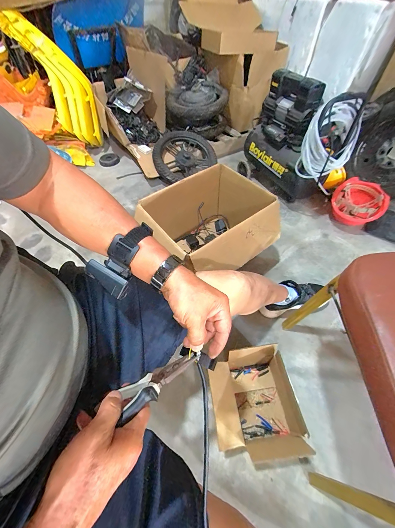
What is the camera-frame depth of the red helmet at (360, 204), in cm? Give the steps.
Edges: (330, 201), (390, 201)
Actual span across the view ~ 30.0 cm
Apparent span = 390 - 330 = 60 px
Focal length ~ 210 px
Depth = focal length * actual span / apparent span = 210 * 30.0 / 60 = 105.0 cm
